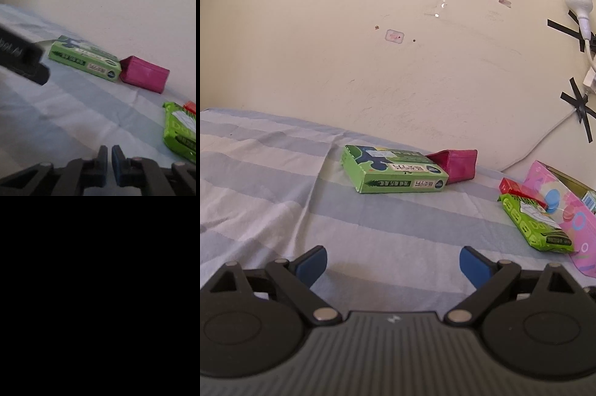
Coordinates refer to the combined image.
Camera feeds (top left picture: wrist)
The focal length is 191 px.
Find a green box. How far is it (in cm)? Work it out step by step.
Position in the image: (85, 57)
Edge pixels: (52, 44), (121, 69)
Apparent size = sqrt((121 - 52)^2 + (69 - 44)^2) = 73 px
Real size ≈ 12.0 cm
Distance from the camera = focal length * real size / apparent size = 191 * 12.0 / 73 = 31.4 cm
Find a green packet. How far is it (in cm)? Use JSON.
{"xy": [187, 134], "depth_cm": 22.4}
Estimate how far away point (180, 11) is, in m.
0.409
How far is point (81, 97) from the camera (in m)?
0.241
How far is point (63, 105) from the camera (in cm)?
21.1
